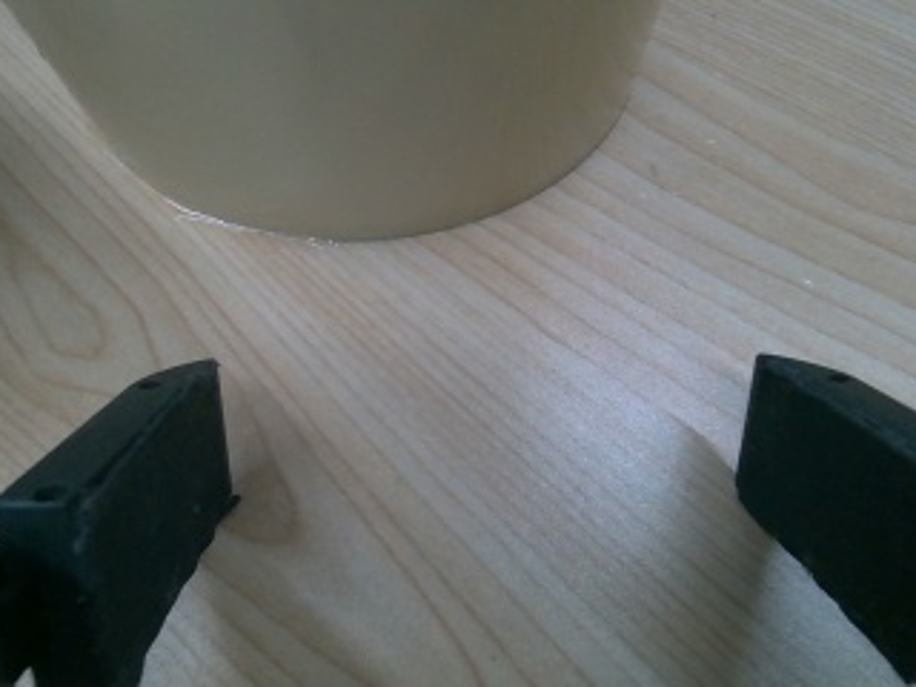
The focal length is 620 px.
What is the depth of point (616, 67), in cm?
11.7
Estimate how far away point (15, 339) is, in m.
0.113
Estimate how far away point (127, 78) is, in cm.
9.8
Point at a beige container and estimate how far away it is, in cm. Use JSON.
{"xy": [350, 118], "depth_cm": 9.7}
